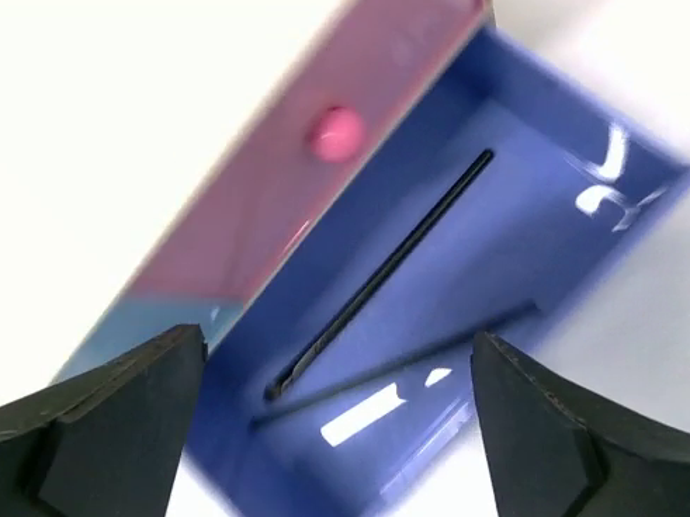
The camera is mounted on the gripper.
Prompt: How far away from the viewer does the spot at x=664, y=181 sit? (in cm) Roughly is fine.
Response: The depth is 21 cm.

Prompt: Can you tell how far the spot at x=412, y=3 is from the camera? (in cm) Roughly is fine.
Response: About 17 cm.

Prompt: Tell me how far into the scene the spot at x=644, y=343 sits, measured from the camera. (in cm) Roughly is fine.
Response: 25 cm, roughly.

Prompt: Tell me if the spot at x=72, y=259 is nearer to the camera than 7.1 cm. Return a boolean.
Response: False

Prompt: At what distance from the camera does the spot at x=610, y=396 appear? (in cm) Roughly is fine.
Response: Depth: 25 cm.

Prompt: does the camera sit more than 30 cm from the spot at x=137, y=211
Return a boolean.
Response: False

